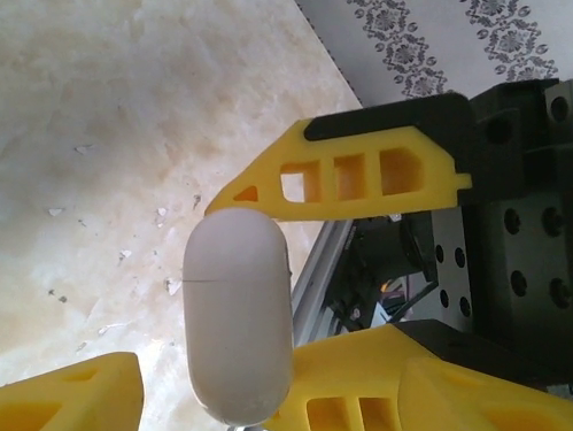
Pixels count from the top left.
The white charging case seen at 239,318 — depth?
86 mm
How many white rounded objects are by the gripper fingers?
Just one
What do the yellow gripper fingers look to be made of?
They look like they're made of plastic.
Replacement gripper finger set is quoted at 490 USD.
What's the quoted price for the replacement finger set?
The replacement finger set is quoted at 490 USD.
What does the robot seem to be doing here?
Gripping a small rounded object
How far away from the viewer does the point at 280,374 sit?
94 mm
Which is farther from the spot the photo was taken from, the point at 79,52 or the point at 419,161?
the point at 79,52
